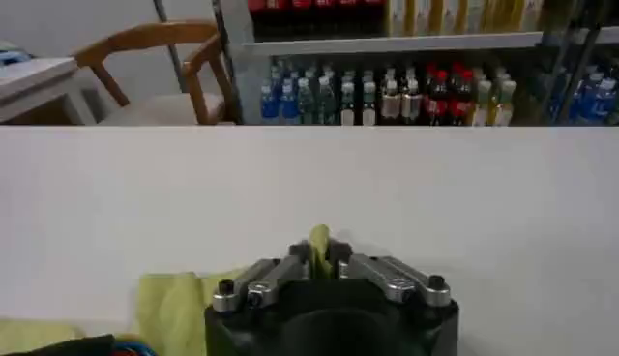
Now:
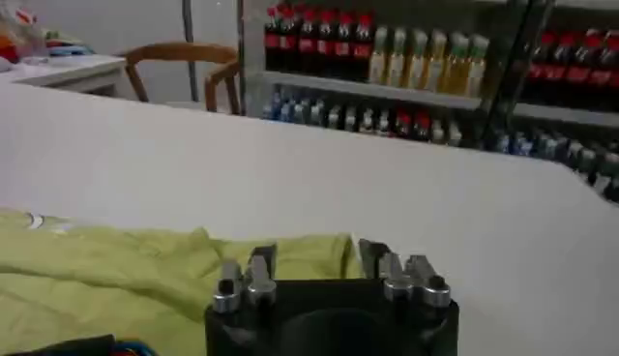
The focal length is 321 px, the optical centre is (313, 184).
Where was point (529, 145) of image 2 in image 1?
[609, 83]
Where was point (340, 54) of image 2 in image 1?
[347, 3]
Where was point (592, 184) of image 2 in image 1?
out of view
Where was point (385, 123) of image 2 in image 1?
[414, 83]
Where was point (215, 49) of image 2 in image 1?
[193, 26]
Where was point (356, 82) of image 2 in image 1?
[371, 37]
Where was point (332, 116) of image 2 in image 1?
[346, 85]
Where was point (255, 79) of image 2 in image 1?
[245, 55]
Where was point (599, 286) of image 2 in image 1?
out of view
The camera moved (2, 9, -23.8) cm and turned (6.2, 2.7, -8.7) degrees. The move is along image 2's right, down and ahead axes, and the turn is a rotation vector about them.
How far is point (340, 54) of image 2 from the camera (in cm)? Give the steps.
Same point in image 1: (347, 3)
Lens distortion: small
With the camera's turn undone = (347, 3) rotated by (-6.2, -2.7, 8.7) degrees = (353, 53)
Shift in x = 353 - 340 = 13 px
Pixels from centre = 353 - 313 = 40 px
Depth = (focal length * move right - pixels from centre * move ahead) / shift = (321 * 2 - 40 * (-23.8)) / 13 = (642 - (-952)) / 13 = 1594 / 13 = 122.6 cm
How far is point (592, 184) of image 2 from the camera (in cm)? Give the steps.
Same point in image 1: out of view, so can't triangulate
Depth: about 122.9 cm
